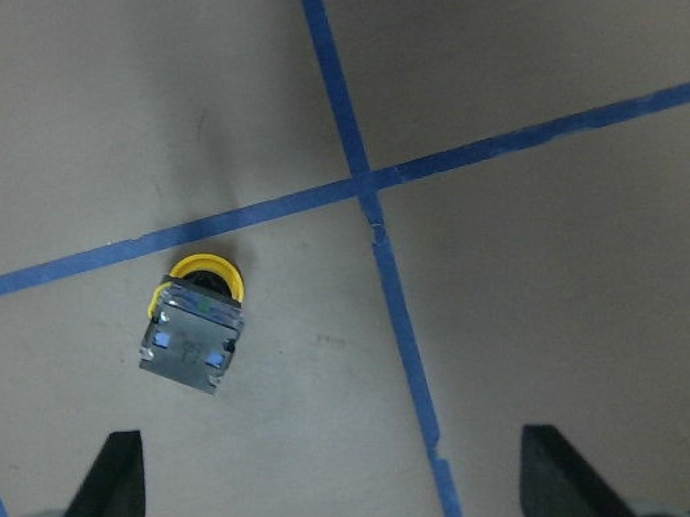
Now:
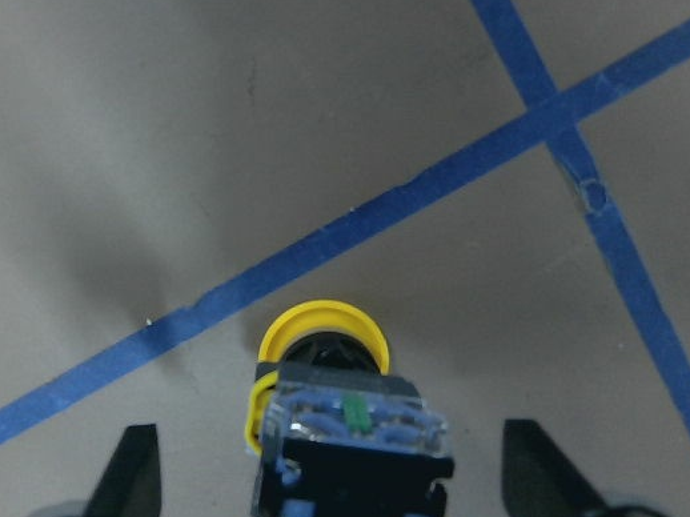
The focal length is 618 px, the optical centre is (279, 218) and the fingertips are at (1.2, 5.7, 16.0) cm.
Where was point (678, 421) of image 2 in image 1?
[403, 375]
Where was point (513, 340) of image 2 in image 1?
[317, 303]
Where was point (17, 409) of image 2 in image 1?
[18, 276]
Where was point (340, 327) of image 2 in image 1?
[217, 271]
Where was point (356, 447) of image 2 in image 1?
[193, 315]
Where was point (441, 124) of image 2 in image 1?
[301, 172]
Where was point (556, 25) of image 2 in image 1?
[376, 134]
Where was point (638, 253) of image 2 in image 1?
[398, 272]
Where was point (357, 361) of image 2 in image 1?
[217, 288]
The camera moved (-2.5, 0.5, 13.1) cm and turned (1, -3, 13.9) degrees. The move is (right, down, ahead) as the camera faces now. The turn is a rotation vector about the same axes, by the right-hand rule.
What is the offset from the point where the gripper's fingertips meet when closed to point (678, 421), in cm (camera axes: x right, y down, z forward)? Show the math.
Same point in image 1: (403, 375)
Lens distortion: small
With the camera's turn undone = (403, 375) rotated by (-1, 3, -13.9) degrees = (474, 350)
Parallax in x = 474 − 678 = -204 px
Pixels from centre = 474 − 279 = 195 px
Depth = (focal length × move right − pixels from centre × move ahead) / parallax = (618 × (-2.5) − 195 × 13.1) / (-204) = (-1545 − 2554.5) / (-204) = -4099.5 / (-204) = 20.1 cm
Right of the camera = (x − centre x) × depth / focal length = (678 − 279) × 20.1 / 618 = 13.0 cm
Down from the camera = (y − centre y) × depth / focal length = (421 − 218) × 20.1 / 618 = 6.6 cm
Offset = (right, down, depth) − fingertips = (13.0, 6.6, 20.1) − (1.2, 5.7, 16.0) = (11.8, 0.9, 4.1) cm
If I closed now, would that point be between the fingertips? no
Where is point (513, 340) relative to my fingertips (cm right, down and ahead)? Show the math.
Same point in image 1: (317, 303)
Lens distortion: small
With the camera's turn undone = (317, 303) rotated by (-1, 3, -13.9) degrees = (370, 299)
Parallax in x = 370 − 513 = -143 px
Pixels from centre = 370 − 279 = 91 px
Depth = (focal length × move right − pixels from centre × move ahead) / parallax = (618 × (-2.5) − 91 × 13.1) / (-143) = (-1545 − 1192.1) / (-143) = -2737.1 / (-143) = 19.1 cm
Right of the camera = (x − centre x) × depth / focal length = (513 − 279) × 19.1 / 618 = 7.2 cm
Down from the camera = (y − centre y) × depth / focal length = (340 − 218) × 19.1 / 618 = 3.8 cm
Offset = (right, down, depth) − fingertips = (7.2, 3.8, 19.1) − (1.2, 5.7, 16.0) = (6.0, -1.9, 3.1) cm
If I closed now, would that point be between the fingertips? no
